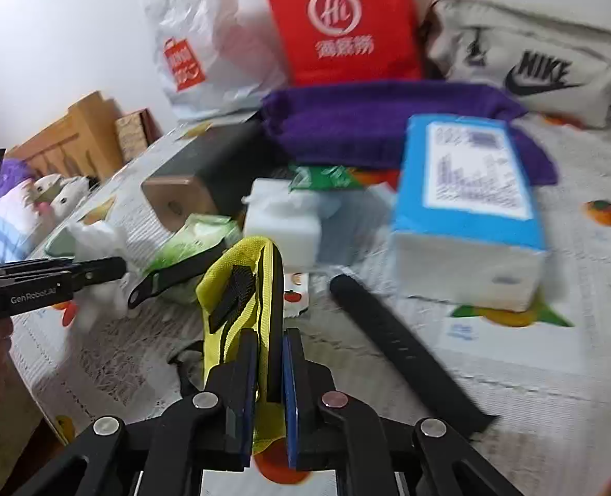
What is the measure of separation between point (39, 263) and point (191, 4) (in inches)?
18.77

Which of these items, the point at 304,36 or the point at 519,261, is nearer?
the point at 519,261

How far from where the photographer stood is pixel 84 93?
87.1 cm

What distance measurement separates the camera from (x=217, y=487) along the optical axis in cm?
12.6

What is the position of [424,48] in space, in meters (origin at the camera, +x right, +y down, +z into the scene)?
(0.206, -0.330, 0.431)

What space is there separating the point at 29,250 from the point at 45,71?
2.522 feet

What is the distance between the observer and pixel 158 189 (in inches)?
10.62

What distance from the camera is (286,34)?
0.468 meters

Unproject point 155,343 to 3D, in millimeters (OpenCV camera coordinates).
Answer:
(-107, 70, 205)

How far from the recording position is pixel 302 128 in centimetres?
42.2

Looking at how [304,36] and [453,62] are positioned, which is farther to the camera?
[304,36]

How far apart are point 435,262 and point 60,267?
0.812ft

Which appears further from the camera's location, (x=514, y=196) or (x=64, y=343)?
(x=64, y=343)

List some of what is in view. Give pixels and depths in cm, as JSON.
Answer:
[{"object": "soft yellow fabric pouch", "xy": [248, 287], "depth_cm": 14.0}]

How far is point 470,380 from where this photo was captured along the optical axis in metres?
0.146

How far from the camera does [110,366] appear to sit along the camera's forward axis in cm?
19.3

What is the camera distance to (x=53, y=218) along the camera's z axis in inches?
36.48

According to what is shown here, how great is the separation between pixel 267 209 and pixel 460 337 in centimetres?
14.7
